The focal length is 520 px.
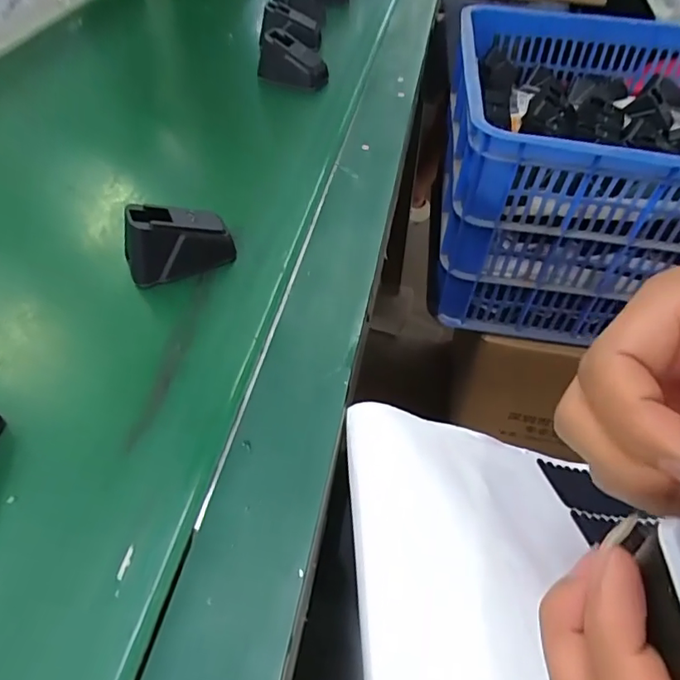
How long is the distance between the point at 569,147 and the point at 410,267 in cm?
106.3

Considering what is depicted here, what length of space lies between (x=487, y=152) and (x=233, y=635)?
0.512m

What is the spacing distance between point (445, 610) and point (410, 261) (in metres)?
1.420

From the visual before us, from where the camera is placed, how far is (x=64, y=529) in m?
0.242

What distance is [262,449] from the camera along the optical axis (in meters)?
0.266

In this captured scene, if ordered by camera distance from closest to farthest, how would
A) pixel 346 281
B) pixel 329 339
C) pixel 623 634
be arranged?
pixel 623 634
pixel 329 339
pixel 346 281

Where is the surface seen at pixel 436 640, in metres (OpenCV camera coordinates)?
(0.042, 0.129, 0.224)

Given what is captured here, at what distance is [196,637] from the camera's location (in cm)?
20.6

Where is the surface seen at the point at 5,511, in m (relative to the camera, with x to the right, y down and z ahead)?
(-0.155, 0.080, 0.247)

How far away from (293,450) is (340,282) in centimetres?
12.3

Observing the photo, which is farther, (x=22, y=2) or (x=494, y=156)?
(x=22, y=2)

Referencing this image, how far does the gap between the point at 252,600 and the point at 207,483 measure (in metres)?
0.063

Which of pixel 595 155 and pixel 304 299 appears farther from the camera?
pixel 595 155

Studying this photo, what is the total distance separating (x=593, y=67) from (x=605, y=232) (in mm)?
356

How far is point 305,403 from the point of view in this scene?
0.282 meters

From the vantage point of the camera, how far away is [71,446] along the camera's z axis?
27.0 cm

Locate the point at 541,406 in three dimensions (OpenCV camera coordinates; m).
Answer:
(0.319, 0.105, 0.822)

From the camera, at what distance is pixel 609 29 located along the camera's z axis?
2.536 ft

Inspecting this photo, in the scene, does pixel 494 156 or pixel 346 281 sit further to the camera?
pixel 494 156

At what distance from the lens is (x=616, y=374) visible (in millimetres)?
152

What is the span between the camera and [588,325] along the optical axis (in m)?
0.722

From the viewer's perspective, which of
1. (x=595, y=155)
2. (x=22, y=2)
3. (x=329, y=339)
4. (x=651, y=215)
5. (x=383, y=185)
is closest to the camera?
(x=329, y=339)

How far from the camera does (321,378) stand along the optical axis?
11.43 inches
